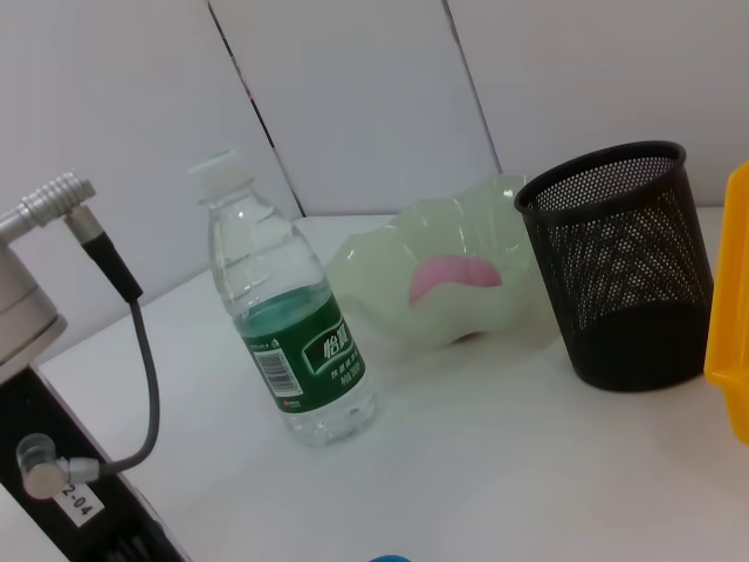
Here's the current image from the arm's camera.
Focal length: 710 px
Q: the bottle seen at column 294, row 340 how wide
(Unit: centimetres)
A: About 5.9 centimetres
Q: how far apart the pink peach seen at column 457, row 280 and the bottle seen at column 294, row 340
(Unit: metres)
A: About 0.122 metres
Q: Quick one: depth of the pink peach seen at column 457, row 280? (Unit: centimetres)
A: About 46.0 centimetres
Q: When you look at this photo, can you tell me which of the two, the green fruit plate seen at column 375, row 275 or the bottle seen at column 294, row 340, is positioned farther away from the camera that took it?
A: The green fruit plate
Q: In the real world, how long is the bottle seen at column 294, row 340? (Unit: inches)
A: About 6.9 inches
